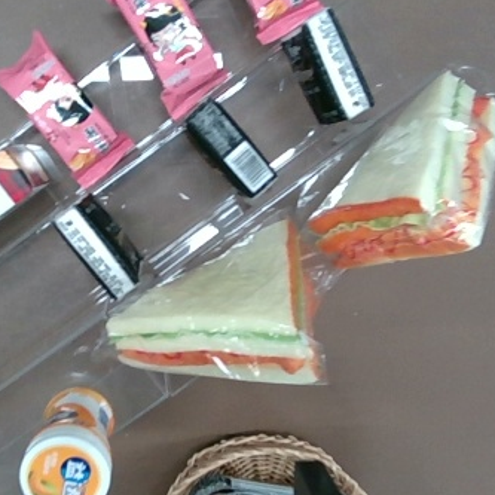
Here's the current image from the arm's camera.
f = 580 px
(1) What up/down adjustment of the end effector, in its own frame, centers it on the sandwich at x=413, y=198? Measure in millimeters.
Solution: up 72
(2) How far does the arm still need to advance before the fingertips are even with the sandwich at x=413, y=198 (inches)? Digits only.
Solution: 6.1
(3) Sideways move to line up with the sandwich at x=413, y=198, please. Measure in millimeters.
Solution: right 138
